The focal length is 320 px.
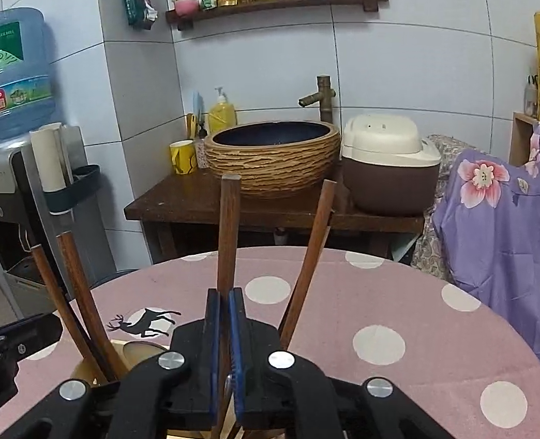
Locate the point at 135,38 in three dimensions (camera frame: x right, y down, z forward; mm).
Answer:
(-406, -579, 824)

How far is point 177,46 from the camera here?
3.436 ft

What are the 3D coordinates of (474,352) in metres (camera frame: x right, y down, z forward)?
(0.277, 0.171, 0.331)

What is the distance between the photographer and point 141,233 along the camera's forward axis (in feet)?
3.158

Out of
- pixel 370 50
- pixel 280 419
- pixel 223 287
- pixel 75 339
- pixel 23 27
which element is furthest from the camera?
pixel 370 50

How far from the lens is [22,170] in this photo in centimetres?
62.8

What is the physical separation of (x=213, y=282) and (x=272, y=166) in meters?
0.333

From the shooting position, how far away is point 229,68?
3.469 feet

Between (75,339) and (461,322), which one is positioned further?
(461,322)

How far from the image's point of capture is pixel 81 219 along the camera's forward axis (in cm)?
86.9

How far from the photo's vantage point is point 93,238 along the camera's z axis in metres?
0.934

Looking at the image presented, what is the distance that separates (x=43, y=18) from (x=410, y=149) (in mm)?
1081

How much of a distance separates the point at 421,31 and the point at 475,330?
957 mm

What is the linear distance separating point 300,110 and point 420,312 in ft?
2.785

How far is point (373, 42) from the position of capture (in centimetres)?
91.9

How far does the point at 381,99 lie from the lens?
3.293 ft

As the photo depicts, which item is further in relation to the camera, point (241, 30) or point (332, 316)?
point (241, 30)

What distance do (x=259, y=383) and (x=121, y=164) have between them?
92.4 centimetres

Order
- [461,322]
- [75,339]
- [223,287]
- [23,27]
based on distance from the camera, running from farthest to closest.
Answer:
[23,27] > [461,322] > [75,339] > [223,287]

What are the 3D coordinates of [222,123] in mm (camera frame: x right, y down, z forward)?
(-164, -340, 1086)

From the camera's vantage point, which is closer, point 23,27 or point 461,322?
point 461,322

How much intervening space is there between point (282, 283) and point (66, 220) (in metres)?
0.653

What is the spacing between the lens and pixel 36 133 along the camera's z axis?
0.609 metres
